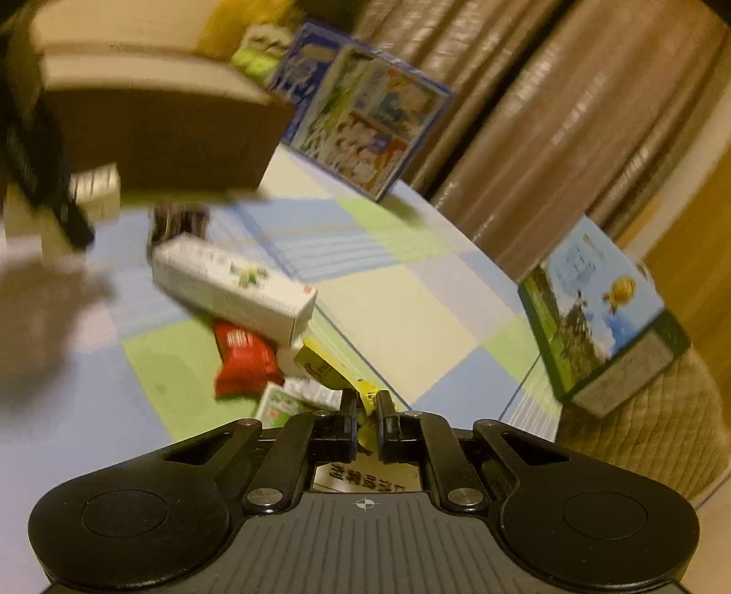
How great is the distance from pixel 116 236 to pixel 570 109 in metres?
1.52

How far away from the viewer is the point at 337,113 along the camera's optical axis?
1.513ft

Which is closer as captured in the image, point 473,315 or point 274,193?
point 274,193

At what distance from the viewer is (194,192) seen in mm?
317

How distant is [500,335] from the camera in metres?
0.44

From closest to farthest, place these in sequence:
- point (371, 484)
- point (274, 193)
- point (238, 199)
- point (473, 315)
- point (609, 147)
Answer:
point (371, 484) → point (238, 199) → point (274, 193) → point (473, 315) → point (609, 147)

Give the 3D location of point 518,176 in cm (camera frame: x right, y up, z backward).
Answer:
(65.2, 58.7, -126.0)

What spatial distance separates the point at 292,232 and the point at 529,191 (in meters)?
1.27

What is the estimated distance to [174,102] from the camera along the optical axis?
223 millimetres

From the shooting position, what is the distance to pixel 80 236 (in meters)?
0.14

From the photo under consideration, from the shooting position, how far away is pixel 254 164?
0.35 metres

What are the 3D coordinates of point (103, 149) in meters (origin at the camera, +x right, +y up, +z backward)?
(-0.229, 0.146, -0.208)

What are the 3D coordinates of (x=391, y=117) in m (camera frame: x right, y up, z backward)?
(0.039, 0.292, -0.443)

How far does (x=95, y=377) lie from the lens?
0.482 feet

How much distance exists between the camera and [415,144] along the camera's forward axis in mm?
457

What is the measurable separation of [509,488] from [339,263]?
31.6cm

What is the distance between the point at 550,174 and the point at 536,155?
100mm

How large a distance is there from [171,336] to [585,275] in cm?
52.3

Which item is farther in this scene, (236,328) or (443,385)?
(443,385)

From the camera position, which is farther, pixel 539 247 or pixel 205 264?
pixel 539 247

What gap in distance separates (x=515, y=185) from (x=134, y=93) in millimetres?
1411

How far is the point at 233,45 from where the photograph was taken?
107.8 cm

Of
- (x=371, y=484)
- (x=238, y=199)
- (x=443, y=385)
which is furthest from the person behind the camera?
(x=238, y=199)
